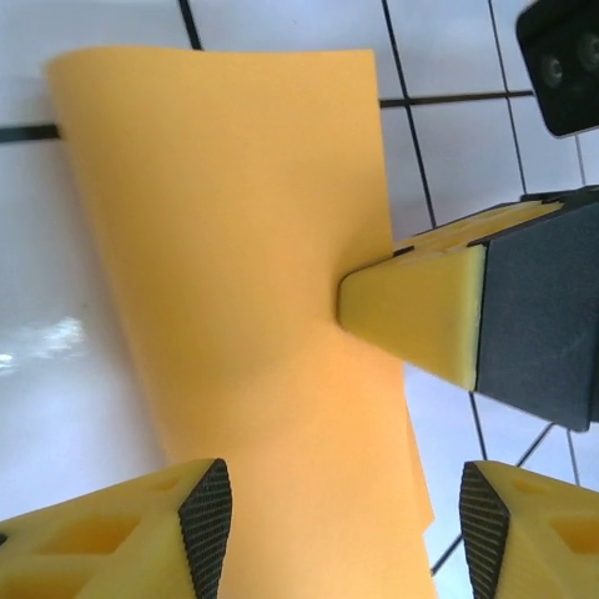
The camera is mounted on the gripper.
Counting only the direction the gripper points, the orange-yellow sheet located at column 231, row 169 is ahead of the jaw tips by 0.05 metres.
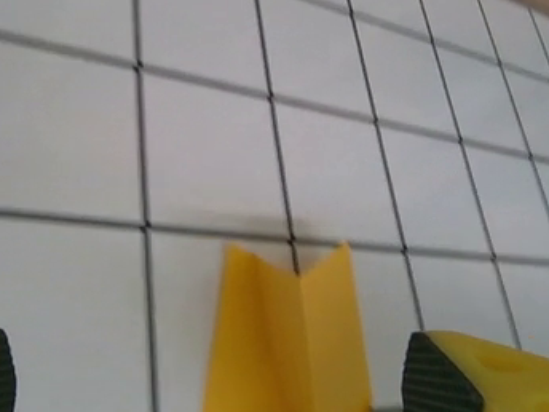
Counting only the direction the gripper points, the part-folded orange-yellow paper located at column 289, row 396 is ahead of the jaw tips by 0.16 metres.
